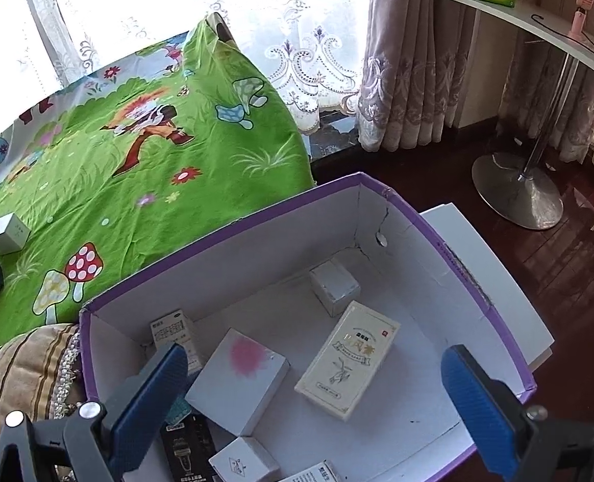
how far apart pixel (x=182, y=264) and the pink splash at (x=247, y=354)
I need it in centimeters.

10.1 centimeters

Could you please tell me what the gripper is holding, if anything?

The gripper does not appear to be holding anything.

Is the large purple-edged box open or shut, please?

It is open.

Is the separation between pixel (x=161, y=291) and the camera under 58 centimeters? (yes/no)

yes

Which is the far one, pixel (x=182, y=264) or pixel (x=112, y=93)?

pixel (x=112, y=93)

Is the separation between the dark wooden floor at (x=581, y=274) and the camera under 50 centimeters? (yes/no)

no

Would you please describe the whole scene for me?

A large white box with purple edging holds several small cartons, with two blue-padded gripper fingers reaching over it. Behind it is a bright green cloth printed with cartoon figures and mushrooms, next to a window with patterned curtains. A round metal base with a pole stands on the dark floor to the right.

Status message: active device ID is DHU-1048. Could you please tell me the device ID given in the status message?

DHU-1048

